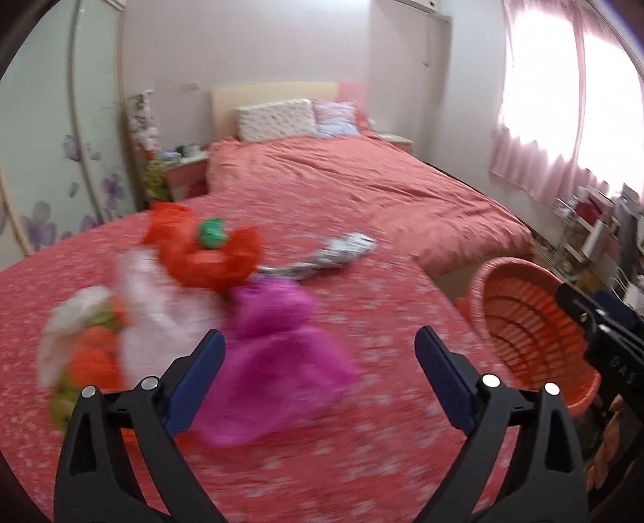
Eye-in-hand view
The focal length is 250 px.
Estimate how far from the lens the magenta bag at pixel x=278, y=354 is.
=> 16.6 cm
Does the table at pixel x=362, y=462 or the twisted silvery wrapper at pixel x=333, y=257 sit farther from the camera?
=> the twisted silvery wrapper
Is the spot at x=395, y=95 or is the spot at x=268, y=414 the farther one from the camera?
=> the spot at x=395, y=95
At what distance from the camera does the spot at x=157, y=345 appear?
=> 12.9 cm
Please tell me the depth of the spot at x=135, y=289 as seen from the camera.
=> 14.5 cm
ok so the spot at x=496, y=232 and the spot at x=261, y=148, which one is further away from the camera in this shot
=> the spot at x=261, y=148
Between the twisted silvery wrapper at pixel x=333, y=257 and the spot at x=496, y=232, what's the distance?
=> 94.4 cm
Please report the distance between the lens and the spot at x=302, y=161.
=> 146.7 cm
